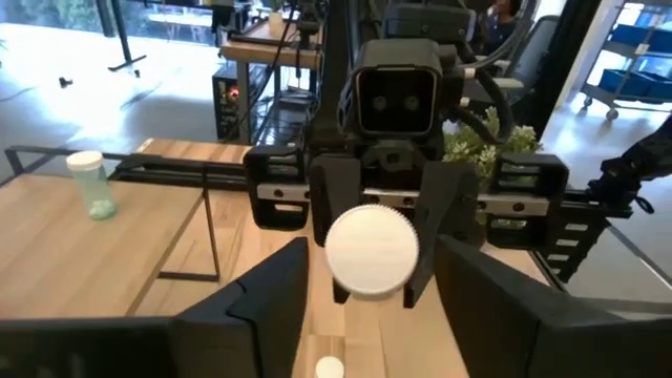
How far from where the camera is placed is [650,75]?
3.675 m

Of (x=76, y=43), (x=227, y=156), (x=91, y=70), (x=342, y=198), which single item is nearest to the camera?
(x=342, y=198)

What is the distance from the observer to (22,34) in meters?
3.779

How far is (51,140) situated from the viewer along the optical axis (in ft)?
7.639

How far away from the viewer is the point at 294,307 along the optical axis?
0.279 feet

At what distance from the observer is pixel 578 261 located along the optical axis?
2.470 feet

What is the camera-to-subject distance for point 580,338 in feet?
0.161

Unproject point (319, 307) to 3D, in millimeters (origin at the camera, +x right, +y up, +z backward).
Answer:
(-26, -151, -446)

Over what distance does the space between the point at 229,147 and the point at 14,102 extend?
314.5cm

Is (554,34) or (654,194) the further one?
(654,194)

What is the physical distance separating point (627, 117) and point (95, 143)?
5.523 metres

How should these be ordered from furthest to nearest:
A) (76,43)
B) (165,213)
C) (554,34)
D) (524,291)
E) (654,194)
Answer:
(76,43)
(654,194)
(554,34)
(165,213)
(524,291)

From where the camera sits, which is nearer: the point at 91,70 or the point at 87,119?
the point at 87,119

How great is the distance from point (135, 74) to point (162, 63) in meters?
0.371

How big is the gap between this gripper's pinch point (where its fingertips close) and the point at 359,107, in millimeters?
117

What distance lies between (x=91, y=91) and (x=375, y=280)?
388.0cm

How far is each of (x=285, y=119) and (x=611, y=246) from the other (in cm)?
238.4

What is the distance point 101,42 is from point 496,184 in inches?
192.63

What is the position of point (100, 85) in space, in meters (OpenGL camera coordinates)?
(-2.291, 1.023, -3.221)

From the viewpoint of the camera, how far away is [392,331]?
428 mm

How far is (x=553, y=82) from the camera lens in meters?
0.552

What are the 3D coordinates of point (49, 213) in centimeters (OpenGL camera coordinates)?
(-27.7, -2.0, -32.2)

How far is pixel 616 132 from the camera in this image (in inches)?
142.40

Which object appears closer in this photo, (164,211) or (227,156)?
(164,211)

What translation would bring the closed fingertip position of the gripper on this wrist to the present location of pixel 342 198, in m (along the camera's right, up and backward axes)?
(-0.008, 0.015, -0.075)

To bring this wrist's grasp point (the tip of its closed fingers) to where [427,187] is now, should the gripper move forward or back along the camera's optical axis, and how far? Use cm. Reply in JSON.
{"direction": "forward", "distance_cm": 6.6}

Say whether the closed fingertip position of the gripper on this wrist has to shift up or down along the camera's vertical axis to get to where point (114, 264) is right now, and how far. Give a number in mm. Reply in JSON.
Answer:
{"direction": "down", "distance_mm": 41}
